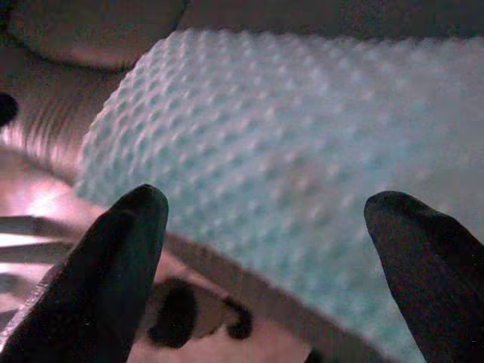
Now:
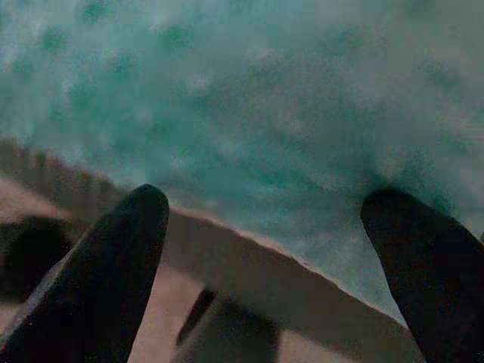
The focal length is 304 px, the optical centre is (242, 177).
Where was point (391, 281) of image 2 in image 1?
on the gripper
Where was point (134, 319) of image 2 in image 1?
on the gripper
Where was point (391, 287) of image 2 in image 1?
on the gripper
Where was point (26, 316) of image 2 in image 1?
on the gripper
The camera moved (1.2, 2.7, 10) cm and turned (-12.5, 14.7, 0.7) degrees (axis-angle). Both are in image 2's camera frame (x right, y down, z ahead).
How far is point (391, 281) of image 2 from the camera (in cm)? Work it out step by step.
Same point in image 1: it moves with the camera, so can't triangulate
Estimated depth ≈ 8.1 cm
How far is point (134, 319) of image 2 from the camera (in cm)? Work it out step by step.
Same point in image 1: it moves with the camera, so can't triangulate
Estimated depth ≈ 7.1 cm
